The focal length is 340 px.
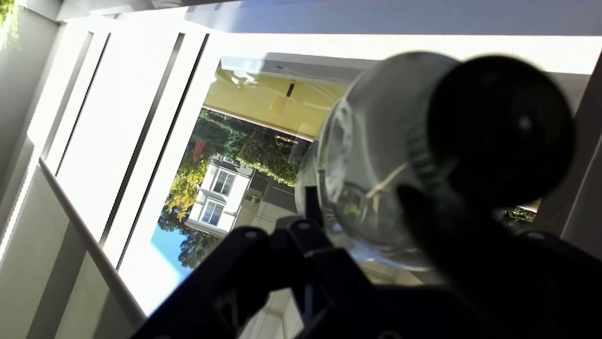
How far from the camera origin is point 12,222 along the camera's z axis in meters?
1.423

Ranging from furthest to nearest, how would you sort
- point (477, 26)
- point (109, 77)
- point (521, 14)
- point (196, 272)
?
point (109, 77) > point (477, 26) > point (521, 14) > point (196, 272)

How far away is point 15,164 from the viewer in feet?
4.533

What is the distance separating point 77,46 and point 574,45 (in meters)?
1.554

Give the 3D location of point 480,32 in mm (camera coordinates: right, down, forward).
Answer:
(179, -140, 349)

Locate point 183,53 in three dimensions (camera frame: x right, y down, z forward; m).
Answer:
(-0.307, -0.298, 0.878)

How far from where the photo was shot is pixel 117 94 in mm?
1119

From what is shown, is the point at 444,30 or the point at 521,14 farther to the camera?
the point at 444,30

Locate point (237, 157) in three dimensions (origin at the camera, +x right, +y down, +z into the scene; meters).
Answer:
(-0.403, -0.078, 2.093)

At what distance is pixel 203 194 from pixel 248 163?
33.2 centimetres

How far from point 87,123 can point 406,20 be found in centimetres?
127.8

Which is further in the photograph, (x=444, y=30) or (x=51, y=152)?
(x=51, y=152)

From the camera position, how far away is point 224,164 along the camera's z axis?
6.870ft

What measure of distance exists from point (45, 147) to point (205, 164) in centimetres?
84.4

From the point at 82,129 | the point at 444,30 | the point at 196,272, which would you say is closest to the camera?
the point at 196,272

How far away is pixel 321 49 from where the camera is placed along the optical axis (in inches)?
24.98

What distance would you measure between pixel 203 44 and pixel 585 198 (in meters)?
0.869

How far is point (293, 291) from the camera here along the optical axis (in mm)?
124

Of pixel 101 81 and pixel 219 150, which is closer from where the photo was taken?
pixel 101 81

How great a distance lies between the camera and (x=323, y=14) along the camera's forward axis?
44.5cm

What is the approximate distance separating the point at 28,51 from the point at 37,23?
10.4 cm

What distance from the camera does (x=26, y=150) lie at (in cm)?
134.6

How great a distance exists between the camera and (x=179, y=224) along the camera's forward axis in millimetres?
2106
